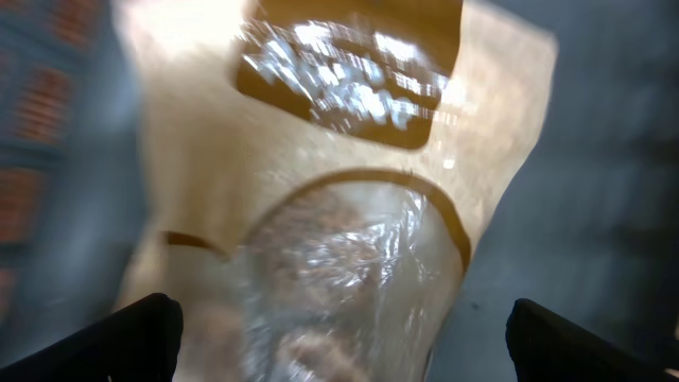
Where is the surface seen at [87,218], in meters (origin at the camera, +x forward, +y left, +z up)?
(0.138, 0.103, -0.011)

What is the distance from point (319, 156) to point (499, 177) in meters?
0.071

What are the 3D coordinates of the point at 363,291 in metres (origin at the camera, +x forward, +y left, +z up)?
(0.129, -0.009, -0.037)

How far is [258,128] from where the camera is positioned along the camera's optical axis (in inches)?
5.28

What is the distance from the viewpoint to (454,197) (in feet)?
0.433

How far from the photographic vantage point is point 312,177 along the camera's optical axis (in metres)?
0.131

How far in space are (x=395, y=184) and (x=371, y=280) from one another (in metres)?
0.037

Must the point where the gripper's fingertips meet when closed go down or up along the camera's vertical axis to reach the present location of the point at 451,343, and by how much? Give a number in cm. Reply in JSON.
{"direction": "down", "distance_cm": 2.6}

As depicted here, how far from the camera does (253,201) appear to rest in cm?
13.1

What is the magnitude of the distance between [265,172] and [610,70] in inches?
5.54

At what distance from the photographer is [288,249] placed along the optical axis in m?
0.130

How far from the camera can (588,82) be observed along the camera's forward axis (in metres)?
0.135

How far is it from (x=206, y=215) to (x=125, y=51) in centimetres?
7.3

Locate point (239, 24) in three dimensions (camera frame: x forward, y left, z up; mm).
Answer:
(131, 39, 64)

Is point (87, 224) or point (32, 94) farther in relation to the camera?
point (87, 224)

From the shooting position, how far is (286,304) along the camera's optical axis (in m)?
0.128

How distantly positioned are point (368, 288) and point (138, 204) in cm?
10.0

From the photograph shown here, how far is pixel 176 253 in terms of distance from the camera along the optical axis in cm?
13.4

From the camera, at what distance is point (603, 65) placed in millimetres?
134

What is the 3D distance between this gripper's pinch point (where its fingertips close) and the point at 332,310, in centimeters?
3.5

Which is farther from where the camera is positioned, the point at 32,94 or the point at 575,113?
the point at 575,113

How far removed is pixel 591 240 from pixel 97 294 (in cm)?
20.0

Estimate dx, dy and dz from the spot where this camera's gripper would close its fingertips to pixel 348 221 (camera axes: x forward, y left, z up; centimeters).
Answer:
(3.5, -0.4, 2.3)

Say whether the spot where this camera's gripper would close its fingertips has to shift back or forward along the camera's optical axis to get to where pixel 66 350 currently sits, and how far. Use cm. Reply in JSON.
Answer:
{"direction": "back", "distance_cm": 3.3}
